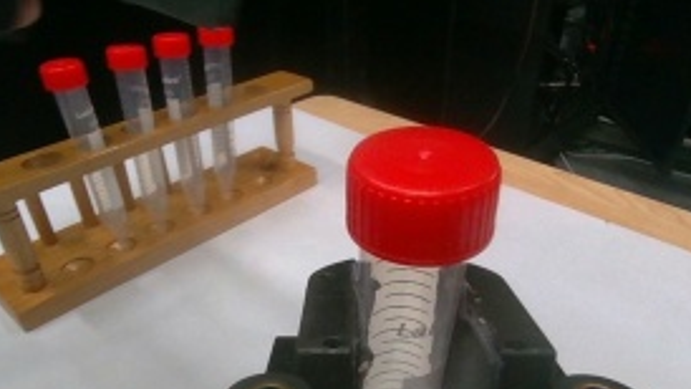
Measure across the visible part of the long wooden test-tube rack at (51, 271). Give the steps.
True size ≈ 21.6 cm
Opposite edges: (2, 249), (293, 154)
Size in pixels = √((293 − 2)² + (249 − 154)²) = 306 px
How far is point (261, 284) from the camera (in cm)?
34.7
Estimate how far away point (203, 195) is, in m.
0.39
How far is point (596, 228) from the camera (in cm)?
39.2
